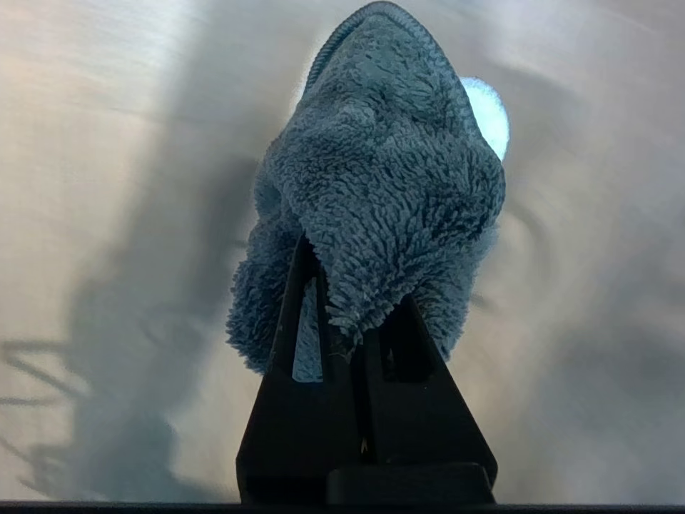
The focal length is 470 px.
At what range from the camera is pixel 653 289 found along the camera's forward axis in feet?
1.095

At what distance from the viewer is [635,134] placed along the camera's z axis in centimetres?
29.7

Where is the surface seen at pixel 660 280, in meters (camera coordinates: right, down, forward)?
(0.214, 0.016, 0.331)

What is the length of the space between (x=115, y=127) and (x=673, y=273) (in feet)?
1.281

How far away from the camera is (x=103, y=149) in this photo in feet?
1.024

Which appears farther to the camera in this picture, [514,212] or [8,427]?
[8,427]

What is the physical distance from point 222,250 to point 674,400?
1.164 ft

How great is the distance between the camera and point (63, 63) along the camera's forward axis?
0.291 metres

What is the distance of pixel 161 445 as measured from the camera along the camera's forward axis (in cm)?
41.4

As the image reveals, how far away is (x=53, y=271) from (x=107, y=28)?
0.623ft

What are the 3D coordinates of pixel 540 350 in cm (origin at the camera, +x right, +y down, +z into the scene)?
(14.7, 7.0, 35.9)

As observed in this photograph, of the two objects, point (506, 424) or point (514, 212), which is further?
point (506, 424)

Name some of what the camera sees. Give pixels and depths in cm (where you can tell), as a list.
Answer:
- cloth (386, 178)
- planks (22, 178): 32.2 cm

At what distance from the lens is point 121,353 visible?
377 millimetres

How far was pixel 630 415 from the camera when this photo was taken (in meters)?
0.374

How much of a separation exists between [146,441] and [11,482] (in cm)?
17.1

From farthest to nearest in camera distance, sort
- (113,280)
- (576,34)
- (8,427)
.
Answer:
(8,427)
(113,280)
(576,34)

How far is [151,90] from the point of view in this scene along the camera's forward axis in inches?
11.66
